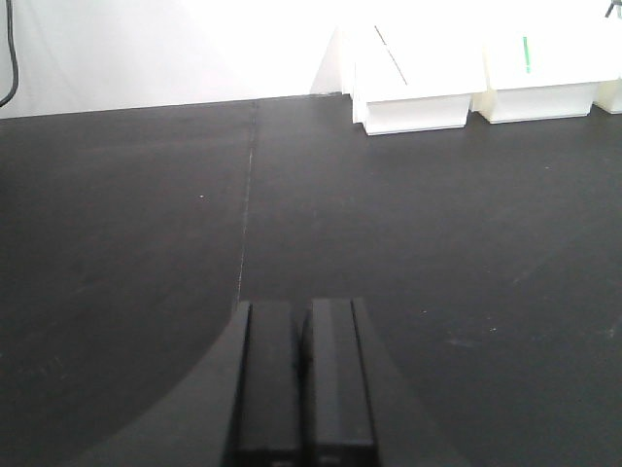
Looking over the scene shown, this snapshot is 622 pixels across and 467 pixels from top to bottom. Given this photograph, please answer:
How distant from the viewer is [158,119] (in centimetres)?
72.7

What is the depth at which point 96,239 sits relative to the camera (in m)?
0.45

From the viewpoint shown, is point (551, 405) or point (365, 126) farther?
point (365, 126)

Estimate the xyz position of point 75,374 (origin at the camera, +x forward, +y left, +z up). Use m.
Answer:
(0.309, 0.144, -0.103)

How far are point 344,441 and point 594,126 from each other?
64.0cm

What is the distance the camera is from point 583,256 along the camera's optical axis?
37.6 cm

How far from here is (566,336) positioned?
0.31 metres

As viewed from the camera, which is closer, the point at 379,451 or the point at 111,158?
the point at 379,451

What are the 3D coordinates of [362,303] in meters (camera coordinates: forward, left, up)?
(0.348, -0.046, -0.066)

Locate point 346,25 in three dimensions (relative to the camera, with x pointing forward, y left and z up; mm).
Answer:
(719, -69, 278)

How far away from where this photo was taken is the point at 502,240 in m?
0.40

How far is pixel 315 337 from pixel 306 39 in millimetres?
735

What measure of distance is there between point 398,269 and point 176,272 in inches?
7.09

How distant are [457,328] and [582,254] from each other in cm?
13.8

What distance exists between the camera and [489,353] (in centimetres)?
29.9

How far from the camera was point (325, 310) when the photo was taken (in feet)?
0.35

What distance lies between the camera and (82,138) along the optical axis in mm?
678

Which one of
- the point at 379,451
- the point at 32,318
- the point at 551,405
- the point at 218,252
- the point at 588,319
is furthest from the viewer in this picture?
the point at 218,252

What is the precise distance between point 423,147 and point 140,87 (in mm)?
474

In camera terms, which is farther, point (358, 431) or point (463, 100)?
point (463, 100)

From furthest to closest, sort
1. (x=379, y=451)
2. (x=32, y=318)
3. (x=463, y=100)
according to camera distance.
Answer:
(x=463, y=100) → (x=32, y=318) → (x=379, y=451)

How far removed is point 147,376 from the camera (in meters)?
0.30

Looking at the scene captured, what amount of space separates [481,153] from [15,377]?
0.49 meters
